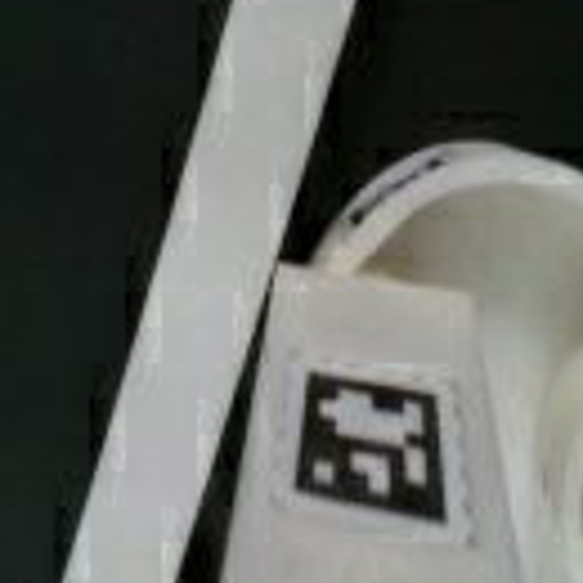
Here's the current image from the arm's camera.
Looking at this photo, what's the depth of point 446,455, in meters? Use a full sentence.
Answer:
The range from the camera to point 446,455 is 0.096m.
Is point 38,181 farther from the camera than point 347,482, or is it the other way around? Use a full sentence.
Answer:
Between point 38,181 and point 347,482, the more distant from the lens is point 38,181.
Is point 91,226 less than 0.11m out from the lens? Reply YES or NO.
Answer:
NO
Is point 239,410 nearer to the point the photo was taken from than point 123,504? Reply YES or NO.
Answer:
NO
how far is it point 38,181 to point 91,226
In meters, please. Use a full sentence.
Answer:
Between point 38,181 and point 91,226, the distance is 0.014m.
